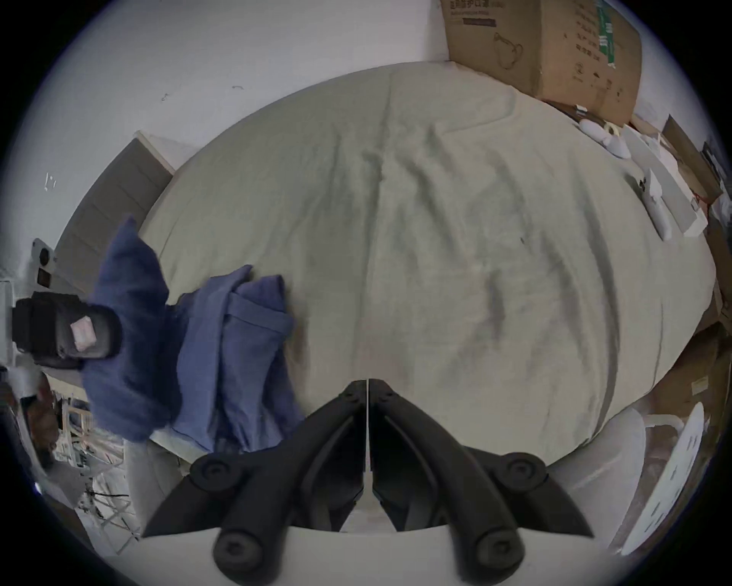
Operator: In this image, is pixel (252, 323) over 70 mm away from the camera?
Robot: yes
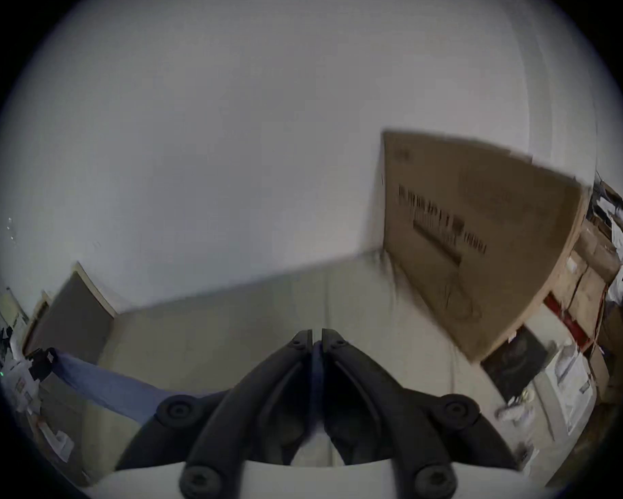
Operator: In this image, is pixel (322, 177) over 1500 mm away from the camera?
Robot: no
